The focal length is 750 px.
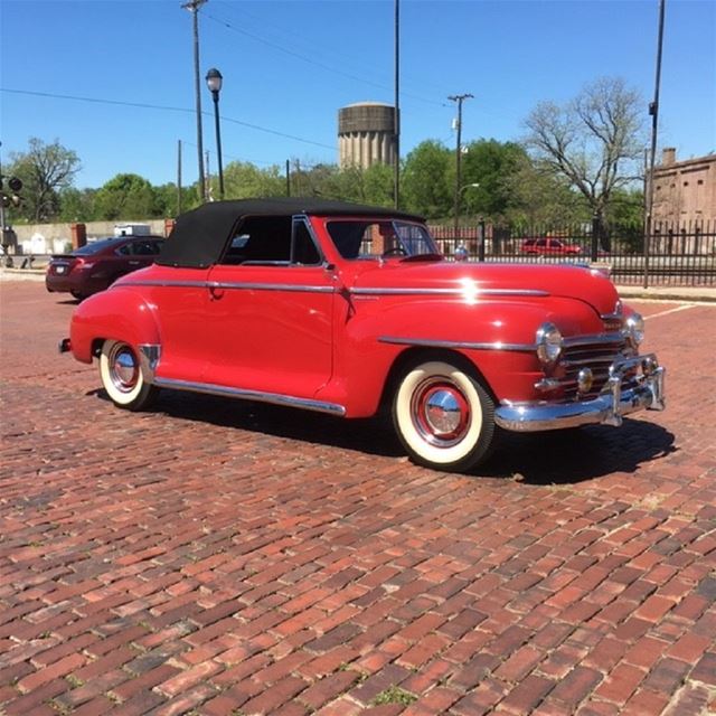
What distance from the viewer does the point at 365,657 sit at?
2746mm

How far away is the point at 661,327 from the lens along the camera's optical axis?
12.9 m

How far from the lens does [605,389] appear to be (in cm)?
473

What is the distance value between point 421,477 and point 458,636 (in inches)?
78.2

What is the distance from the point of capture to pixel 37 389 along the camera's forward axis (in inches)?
310

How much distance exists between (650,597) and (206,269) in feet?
13.9

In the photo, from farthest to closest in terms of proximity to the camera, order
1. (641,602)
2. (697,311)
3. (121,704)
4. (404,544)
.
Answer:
(697,311) → (404,544) → (641,602) → (121,704)

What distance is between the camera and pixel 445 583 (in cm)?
334

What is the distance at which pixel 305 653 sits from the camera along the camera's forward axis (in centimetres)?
278

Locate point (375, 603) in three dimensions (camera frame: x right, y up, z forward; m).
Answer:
(0.07, -1.04, 3.16)

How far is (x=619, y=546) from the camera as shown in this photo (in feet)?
12.2

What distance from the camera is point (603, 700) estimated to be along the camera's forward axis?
2.47 m

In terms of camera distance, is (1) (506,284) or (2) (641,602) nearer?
(2) (641,602)

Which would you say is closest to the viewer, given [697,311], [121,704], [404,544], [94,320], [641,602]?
[121,704]

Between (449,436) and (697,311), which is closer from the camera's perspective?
(449,436)

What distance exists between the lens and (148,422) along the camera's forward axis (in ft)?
21.2

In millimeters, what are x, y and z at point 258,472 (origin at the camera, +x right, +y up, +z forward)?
(-661, -766, 4977)

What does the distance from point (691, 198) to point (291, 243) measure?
60756 mm

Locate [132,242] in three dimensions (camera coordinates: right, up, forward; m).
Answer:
(-5.39, 2.77, 17.81)

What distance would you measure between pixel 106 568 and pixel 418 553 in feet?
4.90

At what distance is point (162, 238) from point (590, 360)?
13.9m

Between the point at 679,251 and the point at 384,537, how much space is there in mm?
47086
